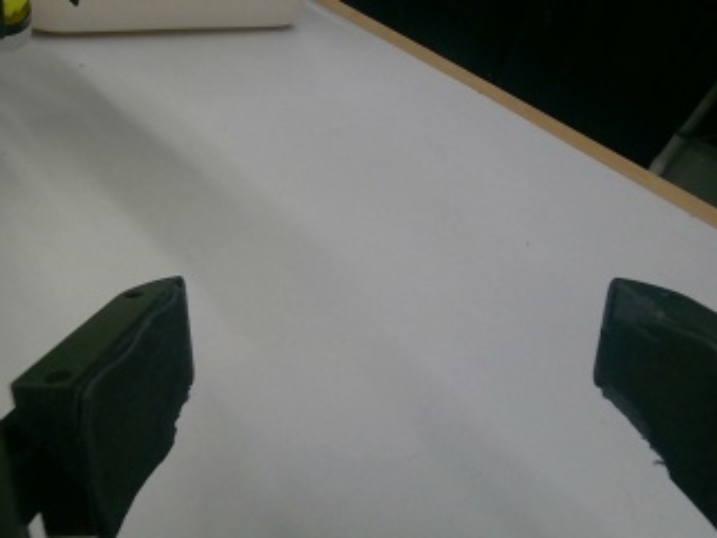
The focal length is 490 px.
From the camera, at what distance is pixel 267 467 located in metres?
0.150

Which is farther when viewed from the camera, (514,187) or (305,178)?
(514,187)

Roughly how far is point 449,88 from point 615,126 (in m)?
1.332

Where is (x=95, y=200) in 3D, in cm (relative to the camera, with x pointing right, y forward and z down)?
(-11.9, 21.8, -3.1)

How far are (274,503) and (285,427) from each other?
0.082 feet

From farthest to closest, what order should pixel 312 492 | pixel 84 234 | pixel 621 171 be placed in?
1. pixel 621 171
2. pixel 84 234
3. pixel 312 492

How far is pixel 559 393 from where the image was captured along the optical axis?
20.2 centimetres

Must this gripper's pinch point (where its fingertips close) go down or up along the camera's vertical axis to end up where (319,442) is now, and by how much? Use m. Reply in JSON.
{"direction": "down", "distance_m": 0.051}

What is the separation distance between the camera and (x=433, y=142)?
34.7cm

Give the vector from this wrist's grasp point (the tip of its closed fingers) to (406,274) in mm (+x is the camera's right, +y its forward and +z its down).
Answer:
(16, 121, -4)

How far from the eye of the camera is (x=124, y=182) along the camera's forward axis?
0.232 metres

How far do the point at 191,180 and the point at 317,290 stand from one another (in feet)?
0.304

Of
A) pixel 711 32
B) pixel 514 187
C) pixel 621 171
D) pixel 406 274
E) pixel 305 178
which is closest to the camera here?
pixel 406 274

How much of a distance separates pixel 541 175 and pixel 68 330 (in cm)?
30.6

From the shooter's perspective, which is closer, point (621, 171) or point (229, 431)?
point (229, 431)

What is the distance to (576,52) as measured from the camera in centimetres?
144.7

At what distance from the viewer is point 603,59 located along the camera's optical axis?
1.434m

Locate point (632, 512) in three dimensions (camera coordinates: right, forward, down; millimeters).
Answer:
(96, 170, 85)

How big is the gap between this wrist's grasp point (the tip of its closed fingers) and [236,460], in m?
0.078

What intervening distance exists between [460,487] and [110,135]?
0.788ft

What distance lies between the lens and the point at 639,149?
151.3cm

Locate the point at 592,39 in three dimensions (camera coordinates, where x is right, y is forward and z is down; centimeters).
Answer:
(68.0, 141.6, -66.8)

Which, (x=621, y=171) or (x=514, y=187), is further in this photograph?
(x=621, y=171)

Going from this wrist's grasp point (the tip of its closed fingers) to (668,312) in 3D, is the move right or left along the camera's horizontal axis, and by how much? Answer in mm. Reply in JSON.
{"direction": "right", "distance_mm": 41}

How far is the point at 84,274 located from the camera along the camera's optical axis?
0.611 ft

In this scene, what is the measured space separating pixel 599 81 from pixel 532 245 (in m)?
1.458

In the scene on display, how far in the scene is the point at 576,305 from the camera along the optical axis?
248mm
